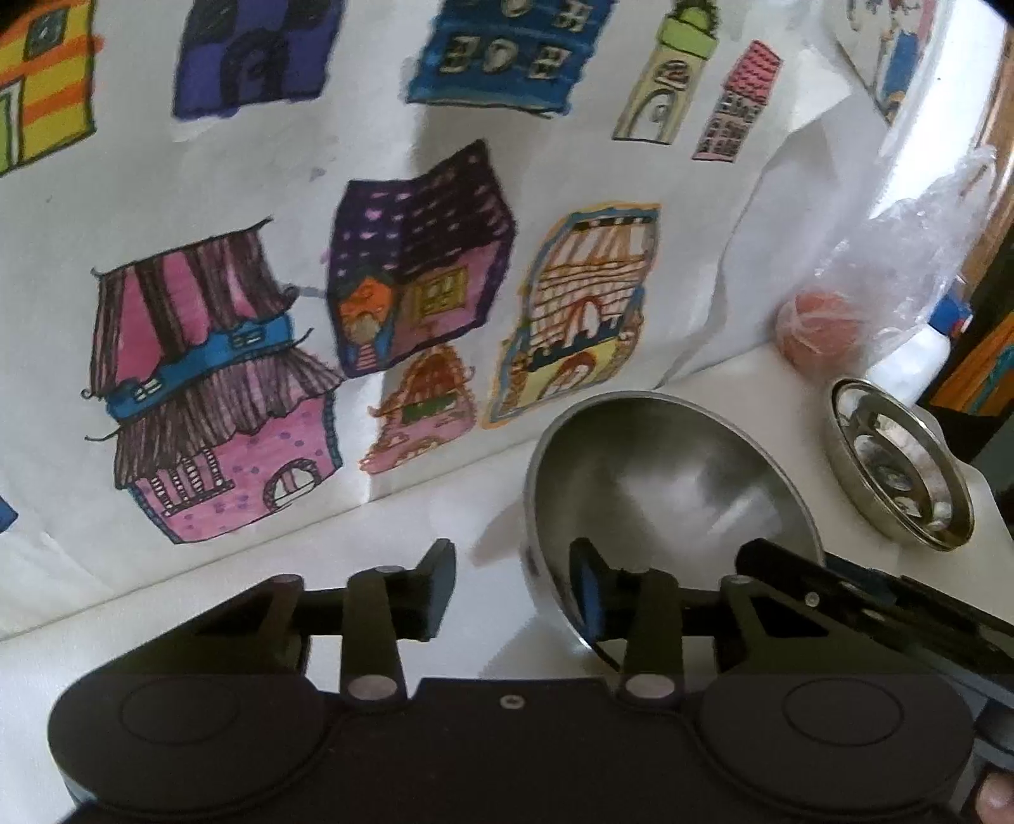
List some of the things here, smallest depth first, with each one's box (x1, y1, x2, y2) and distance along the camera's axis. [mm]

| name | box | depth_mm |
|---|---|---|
| small metal bowl | [824, 378, 974, 551] | 281 |
| red round object | [776, 292, 862, 377] | 315 |

